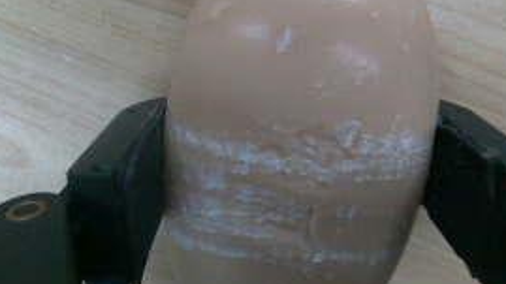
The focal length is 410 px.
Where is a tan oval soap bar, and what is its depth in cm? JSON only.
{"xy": [303, 108], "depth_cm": 6.6}
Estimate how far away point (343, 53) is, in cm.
6.5
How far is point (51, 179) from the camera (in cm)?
10.6
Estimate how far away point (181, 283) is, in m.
0.084
